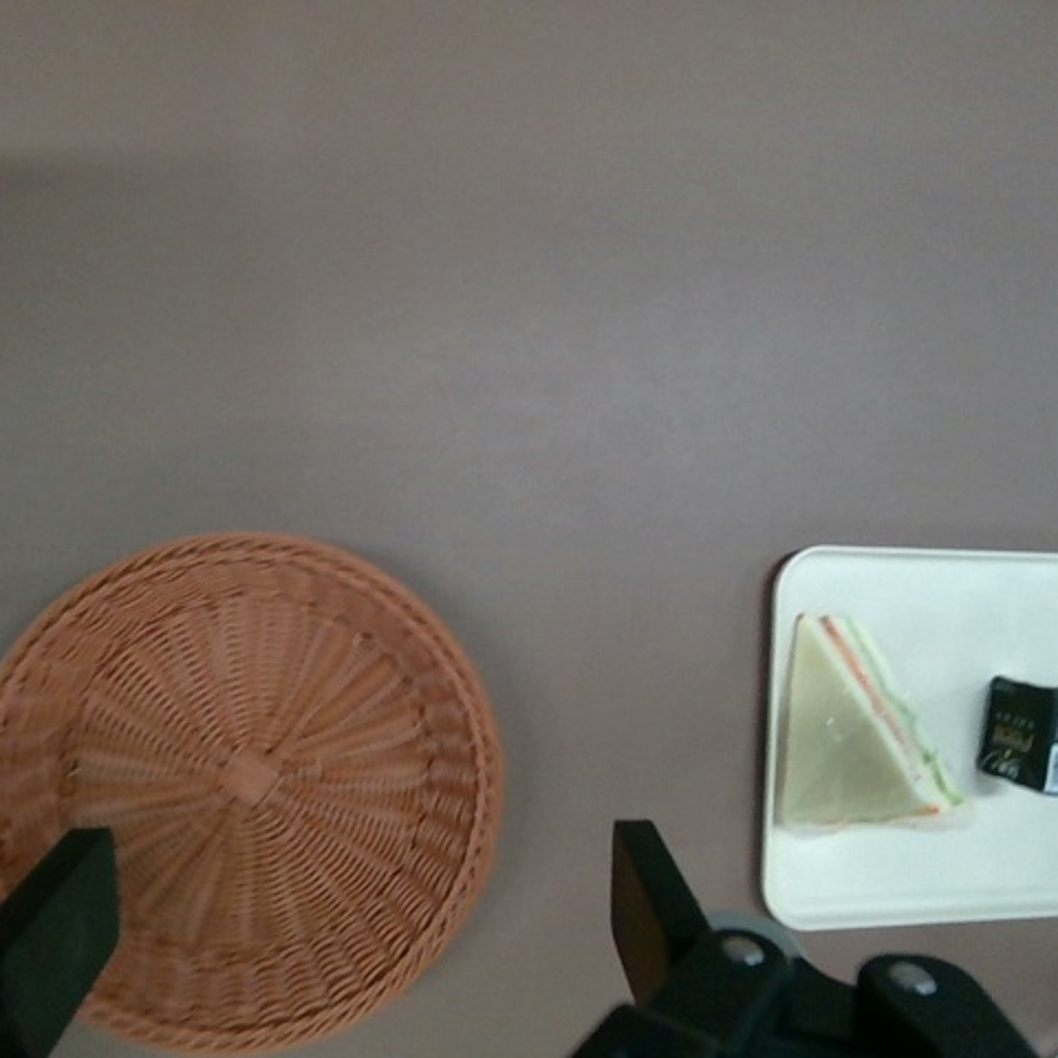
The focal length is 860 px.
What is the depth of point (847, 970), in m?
0.603
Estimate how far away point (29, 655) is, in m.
0.463
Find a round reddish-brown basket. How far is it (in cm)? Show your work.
Pixel: (239, 699)
Endpoints: (59, 598), (412, 980)
Size in the image = sqrt((412 - 59)**2 + (980 - 598)**2) = 520 px
Actual size ~ 29.6 cm
Distance from the camera = focal length * actual size / size in the image = 860 * 29.6 / 520 = 49.0 cm
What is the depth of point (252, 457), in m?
0.527
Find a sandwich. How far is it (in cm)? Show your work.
Pixel: (860, 761)
Endpoints: (870, 638), (870, 821)
Size in the image = 821 - 638 = 183 px
Actual size ~ 12.9 cm
Distance from the camera = focal length * actual size / size in the image = 860 * 12.9 / 183 = 60.6 cm
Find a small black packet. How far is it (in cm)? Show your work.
Pixel: (1032, 721)
Endpoints: (1022, 783), (1038, 685)
Size in the image = sqrt((1038 - 1022)**2 + (783 - 685)**2) = 99 px
Actual size ~ 6.8 cm
Distance from the camera = focal length * actual size / size in the image = 860 * 6.8 / 99 = 59.1 cm
